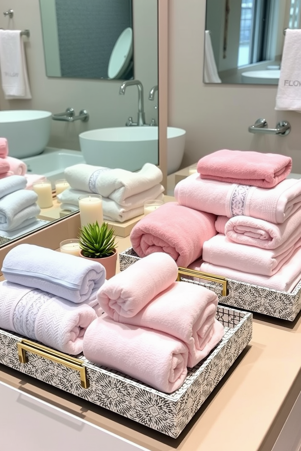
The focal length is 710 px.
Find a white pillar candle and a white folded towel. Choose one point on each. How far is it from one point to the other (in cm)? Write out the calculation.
White pillar candle: pixel (90, 209), depth ≈ 207.3 cm
White folded towel: pixel (113, 206), depth ≈ 216.8 cm
Difference across the image ≈ 6.1 cm
Depth difference = 216.8 − 207.3 = 9.5 cm
Straight-line distance = √(difference across the image² + depth difference²) = √(6.1² + 9.5²) = 11.3 cm
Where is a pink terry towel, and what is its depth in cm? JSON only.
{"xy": [183, 318], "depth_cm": 144.1}
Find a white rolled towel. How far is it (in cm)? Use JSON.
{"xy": [113, 180], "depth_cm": 215.1}
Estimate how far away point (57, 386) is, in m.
1.508
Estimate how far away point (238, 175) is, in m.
1.759
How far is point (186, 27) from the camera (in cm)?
316.0
